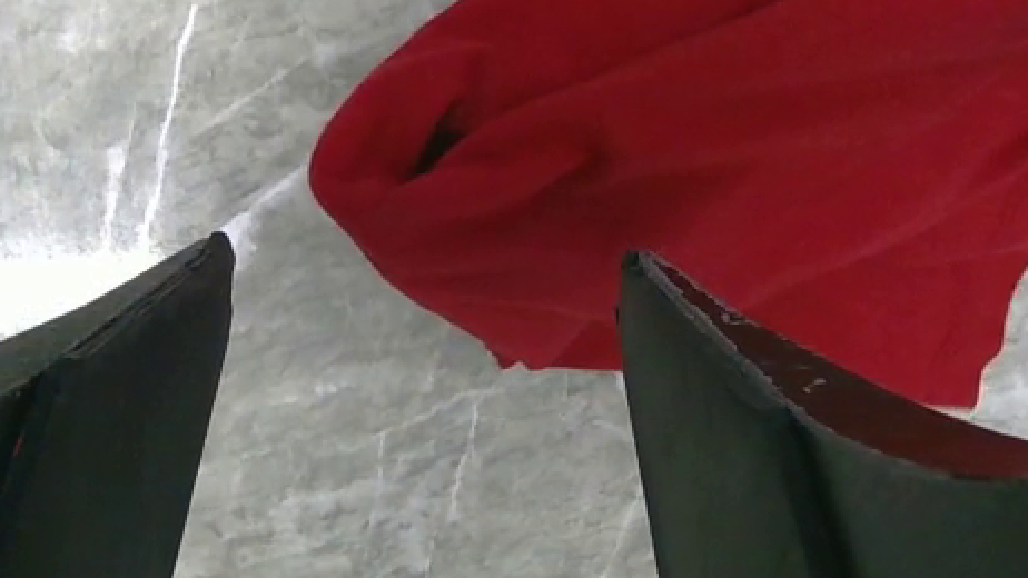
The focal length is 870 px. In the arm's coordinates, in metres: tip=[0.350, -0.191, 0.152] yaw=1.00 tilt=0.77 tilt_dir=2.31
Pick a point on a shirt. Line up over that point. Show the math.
Shirt: at (795, 45)
Going straight down, the gripper lands at: (339, 154)
Gap right in the picture ≈ 0.118 m
Gap up in the picture ≈ 0.037 m
Picture right, in the arm's axes = (cos(yaw), sin(yaw)) = (cos(1.00), sin(1.00)) = (0.540, 0.841)
Picture up, in the arm's axes = (-sin(yaw), cos(yaw)) = (-0.841, 0.540)
Move = gap right × picture right + gap up × picture up = 0.118 × (0.540, 0.841) + 0.037 × (-0.841, 0.540) = (0.033, 0.119) m
Goal = tip + move = (0.350, -0.191) + (0.033, 0.119) = (0.383, -0.072) m
Distance to move = √(0.033² + 0.119²) = 0.123 m
Lined up before moving (within 0.02 m)? 0.123 ≥ 0.02, so no
